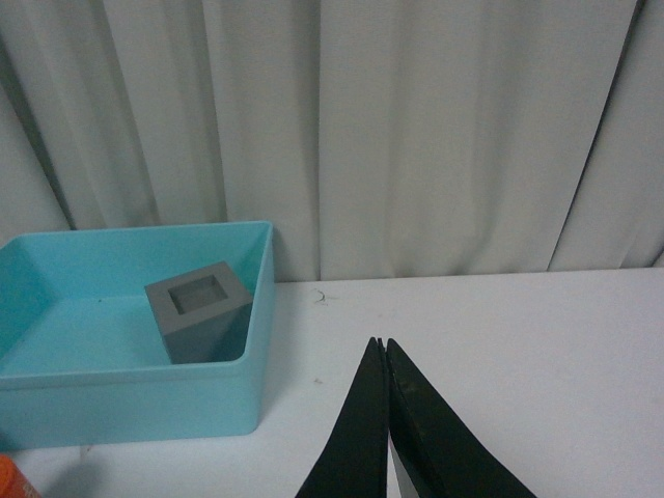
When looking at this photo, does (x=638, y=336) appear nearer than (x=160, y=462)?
No

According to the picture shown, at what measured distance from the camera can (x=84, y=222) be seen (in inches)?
20.79

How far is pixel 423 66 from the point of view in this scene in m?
0.426

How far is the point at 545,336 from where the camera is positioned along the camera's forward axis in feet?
1.580

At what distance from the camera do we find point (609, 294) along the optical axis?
1.783 ft

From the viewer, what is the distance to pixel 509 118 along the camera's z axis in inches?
18.08

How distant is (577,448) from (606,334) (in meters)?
0.174

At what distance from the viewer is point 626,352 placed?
460 mm

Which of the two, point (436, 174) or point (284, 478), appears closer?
point (284, 478)

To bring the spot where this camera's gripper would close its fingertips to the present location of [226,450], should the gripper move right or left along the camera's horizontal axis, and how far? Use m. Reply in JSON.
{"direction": "left", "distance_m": 0.103}

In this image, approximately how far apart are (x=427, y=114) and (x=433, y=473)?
446 millimetres

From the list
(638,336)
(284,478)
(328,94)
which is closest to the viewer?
(284,478)

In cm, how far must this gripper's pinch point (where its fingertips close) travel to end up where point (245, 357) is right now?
24.0

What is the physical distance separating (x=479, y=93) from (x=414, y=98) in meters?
0.074

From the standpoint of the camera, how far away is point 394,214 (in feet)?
1.725

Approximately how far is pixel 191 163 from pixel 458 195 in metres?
0.324

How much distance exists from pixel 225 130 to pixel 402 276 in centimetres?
30.5

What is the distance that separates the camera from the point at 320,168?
0.476 meters

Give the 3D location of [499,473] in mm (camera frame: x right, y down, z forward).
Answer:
(25, 32, 60)

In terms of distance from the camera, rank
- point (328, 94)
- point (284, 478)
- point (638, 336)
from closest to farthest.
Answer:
1. point (284, 478)
2. point (328, 94)
3. point (638, 336)

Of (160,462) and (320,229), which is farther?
(320,229)

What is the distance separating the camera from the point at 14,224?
1.676 feet

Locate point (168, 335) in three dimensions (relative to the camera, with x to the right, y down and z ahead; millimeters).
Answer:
(-150, 75, 378)

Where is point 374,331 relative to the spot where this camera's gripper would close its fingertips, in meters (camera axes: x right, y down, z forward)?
(0.042, 0.070, 0.393)

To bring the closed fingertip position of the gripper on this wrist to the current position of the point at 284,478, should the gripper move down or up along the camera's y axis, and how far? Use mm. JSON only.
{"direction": "down", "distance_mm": 167}

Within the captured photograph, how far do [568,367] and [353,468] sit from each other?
0.467 m

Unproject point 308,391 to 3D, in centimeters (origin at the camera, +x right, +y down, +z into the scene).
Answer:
(-2.4, 14.1, 42.1)
